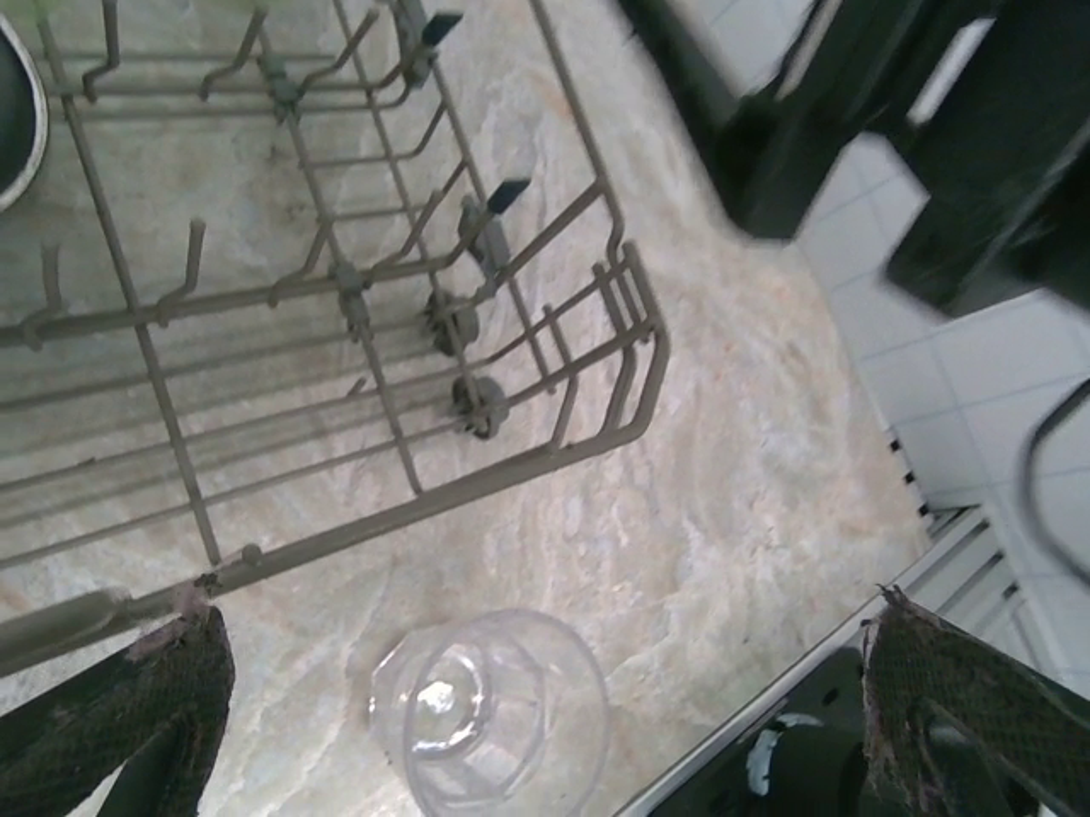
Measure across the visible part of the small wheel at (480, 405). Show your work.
Physical span ≈ 3.0 cm
Endpoints: (480, 378), (480, 438)
Span in pixels = 438 - 378 = 60 px
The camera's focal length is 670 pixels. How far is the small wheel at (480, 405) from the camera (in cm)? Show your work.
Distance = focal length * physical span / span in pixels = 670 * 3.0 / 60 = 33.5 cm
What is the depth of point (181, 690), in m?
0.083
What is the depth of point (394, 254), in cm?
36.6
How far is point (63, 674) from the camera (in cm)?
25.6
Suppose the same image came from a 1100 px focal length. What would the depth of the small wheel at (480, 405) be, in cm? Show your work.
Distance = focal length * physical span / span in pixels = 1100 * 3.0 / 60 = 55.0 cm
